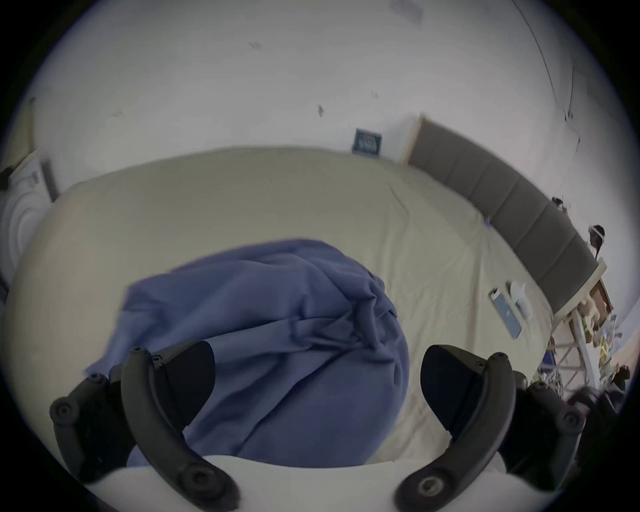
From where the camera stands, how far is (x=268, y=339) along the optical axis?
14.4 cm

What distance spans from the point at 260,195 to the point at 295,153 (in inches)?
14.48

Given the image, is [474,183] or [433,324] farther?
[474,183]

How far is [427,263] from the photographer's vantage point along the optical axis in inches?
13.81

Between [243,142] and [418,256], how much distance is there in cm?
82.1

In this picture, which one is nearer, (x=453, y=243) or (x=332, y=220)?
(x=332, y=220)

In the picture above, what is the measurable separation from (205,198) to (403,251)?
1.431 ft

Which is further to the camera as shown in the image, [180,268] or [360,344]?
[180,268]

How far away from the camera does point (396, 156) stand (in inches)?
40.53

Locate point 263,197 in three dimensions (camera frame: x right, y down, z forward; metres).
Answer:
(-0.122, -0.129, 0.390)

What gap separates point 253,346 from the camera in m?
0.14

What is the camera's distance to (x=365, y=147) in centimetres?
92.9

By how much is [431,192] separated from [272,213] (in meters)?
0.66

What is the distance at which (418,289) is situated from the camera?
0.30 metres

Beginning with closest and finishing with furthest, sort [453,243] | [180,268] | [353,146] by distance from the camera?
[180,268], [453,243], [353,146]

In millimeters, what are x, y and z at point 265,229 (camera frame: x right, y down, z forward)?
(-94, -46, 319)

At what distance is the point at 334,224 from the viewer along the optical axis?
0.37 m

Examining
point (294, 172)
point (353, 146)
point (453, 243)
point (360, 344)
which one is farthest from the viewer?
point (353, 146)

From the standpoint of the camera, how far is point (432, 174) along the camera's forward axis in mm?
831

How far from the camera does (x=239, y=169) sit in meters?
0.47

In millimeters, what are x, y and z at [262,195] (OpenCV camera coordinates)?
(-126, -133, 393)

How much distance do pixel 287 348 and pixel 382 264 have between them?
23.0cm

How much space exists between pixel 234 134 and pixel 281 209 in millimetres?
607
